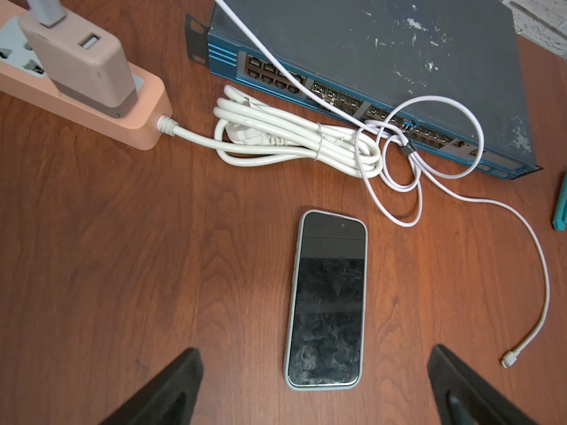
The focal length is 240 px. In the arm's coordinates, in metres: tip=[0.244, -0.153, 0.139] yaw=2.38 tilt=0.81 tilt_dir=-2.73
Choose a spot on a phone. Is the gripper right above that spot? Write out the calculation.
Phone: pixel (324, 350)
Going straight down, the gripper lands at: (263, 317)
Offset right in the image: about 0.054 m
Offset up in the image: about -0.027 m
Image right, in the arm's axes = (cos(yaw), sin(yaw)) = (cos(2.38), sin(2.38)) = (-0.724, 0.690)
Image up, in the arm's axes = (-sin(yaw), cos(yaw)) = (-0.690, -0.724)
Move = offset right * image right + offset up * image up = 0.054 * (-0.724, 0.690) + (-0.027) * (-0.690, -0.724) = (-0.020, 0.057) m
New position = tip + move = (0.244, -0.153) + (-0.020, 0.057) = (0.224, -0.096) m
Distance to move = sqrt((-0.020)^2 + 0.057^2) = 0.060 m
Lined up (within 0.02 m)? 0.060 >= 0.02, so no
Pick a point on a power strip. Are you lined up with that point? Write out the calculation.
Power strip: pixel (132, 131)
Going straight down, the gripper lands at: (263, 317)
Offset right in the image: about -0.109 m
Offset up in the image: about 0.130 m
Image right, in the arm's axes = (cos(yaw), sin(yaw)) = (cos(2.38), sin(2.38)) = (-0.724, 0.690)
Image up, in the arm's axes = (-sin(yaw), cos(yaw)) = (-0.690, -0.724)
Move = offset right * image right + offset up * image up = -0.109 * (-0.724, 0.690) + 0.130 * (-0.690, -0.724) = (-0.011, -0.169) m
New position = tip + move = (0.244, -0.153) + (-0.011, -0.169) = (0.233, -0.322) m
Distance to move = sqrt((-0.011)^2 + (-0.169)^2) = 0.169 m
Lined up (within 0.02 m)? 0.169 >= 0.02, so no
